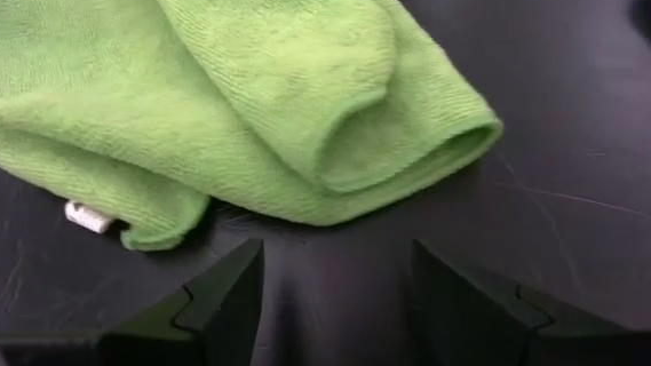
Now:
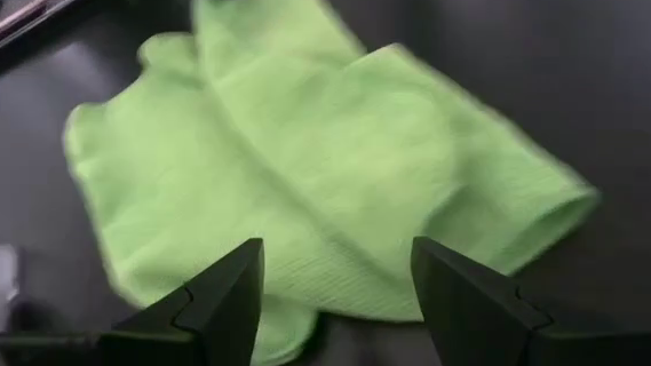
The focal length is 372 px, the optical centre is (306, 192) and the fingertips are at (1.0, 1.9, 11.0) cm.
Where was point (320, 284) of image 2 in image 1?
[217, 170]
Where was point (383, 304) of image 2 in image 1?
[280, 200]
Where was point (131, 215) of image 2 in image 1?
out of view
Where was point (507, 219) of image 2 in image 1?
[416, 138]
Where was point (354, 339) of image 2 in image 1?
[245, 233]
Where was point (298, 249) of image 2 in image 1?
[199, 131]
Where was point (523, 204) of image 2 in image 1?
[435, 122]
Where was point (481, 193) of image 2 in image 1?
[398, 103]
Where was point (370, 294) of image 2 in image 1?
[268, 188]
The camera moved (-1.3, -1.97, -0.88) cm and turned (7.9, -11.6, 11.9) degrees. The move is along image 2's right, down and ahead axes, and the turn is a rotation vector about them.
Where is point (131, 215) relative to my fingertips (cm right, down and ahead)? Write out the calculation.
Same point in image 1: out of view, so can't triangulate
Depth ≈ 20.7 cm
Right of the camera = (x - centre x) * depth / focal length = (131 - 306) * 20.7 / 372 = -9.7 cm
Down from the camera = (y - centre y) * depth / focal length = (215 - 192) * 20.7 / 372 = 1.3 cm
Offset = (right, down, depth) - fingertips = (-9.7, 1.3, 20.7) - (1.0, 1.9, 11.0) = (-10.7, -0.6, 9.7) cm
Between the fingers? no
